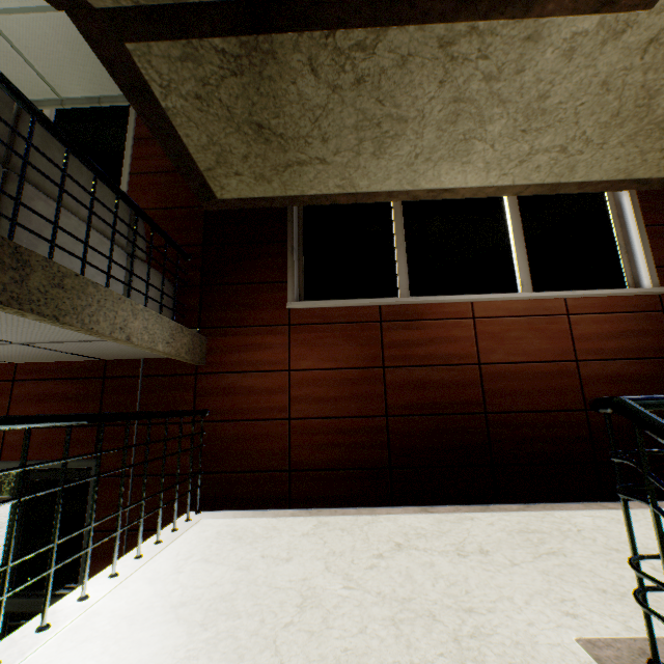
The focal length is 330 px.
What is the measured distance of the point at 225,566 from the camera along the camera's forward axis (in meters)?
2.11

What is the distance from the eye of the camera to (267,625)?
1.53 metres

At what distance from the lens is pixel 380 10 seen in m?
2.01

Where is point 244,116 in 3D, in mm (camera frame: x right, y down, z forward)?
(-717, -1760, 2715)

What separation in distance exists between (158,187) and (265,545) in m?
4.06

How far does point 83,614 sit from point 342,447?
2182mm

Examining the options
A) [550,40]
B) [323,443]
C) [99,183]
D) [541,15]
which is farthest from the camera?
[323,443]

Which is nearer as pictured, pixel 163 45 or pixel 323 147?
pixel 163 45

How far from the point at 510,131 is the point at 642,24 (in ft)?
3.06

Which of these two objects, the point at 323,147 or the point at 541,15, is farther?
the point at 323,147

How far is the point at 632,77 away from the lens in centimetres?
248

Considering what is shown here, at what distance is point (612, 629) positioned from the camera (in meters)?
1.44

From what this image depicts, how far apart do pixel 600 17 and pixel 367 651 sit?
3.69m

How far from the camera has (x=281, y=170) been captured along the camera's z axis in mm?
3348

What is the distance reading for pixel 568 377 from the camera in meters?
3.43

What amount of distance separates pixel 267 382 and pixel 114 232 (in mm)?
1894

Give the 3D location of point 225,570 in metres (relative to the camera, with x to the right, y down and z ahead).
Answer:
(-0.66, 1.48, 2.07)

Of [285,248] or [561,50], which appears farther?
[285,248]

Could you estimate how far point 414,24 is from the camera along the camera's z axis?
82.3 inches

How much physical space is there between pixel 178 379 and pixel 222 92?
2.67 meters

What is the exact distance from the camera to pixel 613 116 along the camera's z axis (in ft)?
9.27

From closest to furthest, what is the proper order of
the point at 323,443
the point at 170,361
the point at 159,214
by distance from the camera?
the point at 323,443, the point at 170,361, the point at 159,214

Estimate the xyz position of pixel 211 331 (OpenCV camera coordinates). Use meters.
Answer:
(-1.33, -0.01, 3.66)
